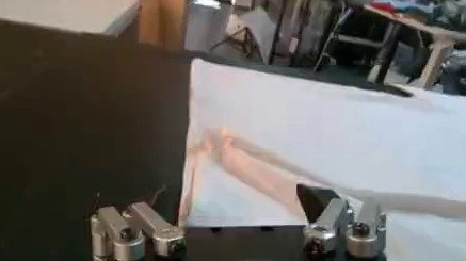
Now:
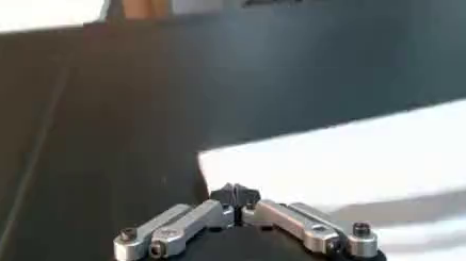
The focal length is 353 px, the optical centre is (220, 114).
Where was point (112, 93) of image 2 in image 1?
[82, 96]
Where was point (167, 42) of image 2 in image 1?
[164, 68]
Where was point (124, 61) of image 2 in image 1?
[110, 72]
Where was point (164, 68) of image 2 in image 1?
[151, 90]
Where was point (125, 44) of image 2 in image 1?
[119, 59]
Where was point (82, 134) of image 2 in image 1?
[25, 126]
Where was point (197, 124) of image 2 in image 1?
[166, 151]
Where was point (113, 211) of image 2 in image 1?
[14, 221]
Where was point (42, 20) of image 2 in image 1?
[44, 20]
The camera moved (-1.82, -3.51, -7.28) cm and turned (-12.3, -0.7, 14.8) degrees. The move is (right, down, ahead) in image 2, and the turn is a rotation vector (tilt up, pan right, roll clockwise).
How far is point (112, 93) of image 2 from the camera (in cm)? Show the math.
In image 1: (82, 96)
Lens distortion: small
With the camera's turn undone = (82, 96) rotated by (12.3, 0.7, -14.8) degrees = (74, 56)
Disparity in x = 74 - 112 = -38 px
Pixels from centre = 74 - 220 = -146 px
Depth = (focal length · move right - pixels from centre · move ahead) / disparity = (353 · (-1.82) - (-146) · (-7.28)) / (-38) = (-642.46 - 1062.88) / (-38) = -1705.34 / (-38) = 44.9 cm
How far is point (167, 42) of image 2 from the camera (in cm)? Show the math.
In image 1: (164, 68)
Lens distortion: small
With the camera's turn undone = (164, 68) rotated by (12.3, 0.7, -14.8) degrees = (145, 5)
Disparity in y = 5 - 42 = -37 px
Pixels from centre = 5 - 114 = -109 px
Depth = (focal length · move down - pixels from centre · move ahead) / disparity = (353 · (-3.51) - (-109) · (-7.28)) / (-37) = (-1239.03 - 793.52) / (-37) = -2032.55 / (-37) = 54.9 cm
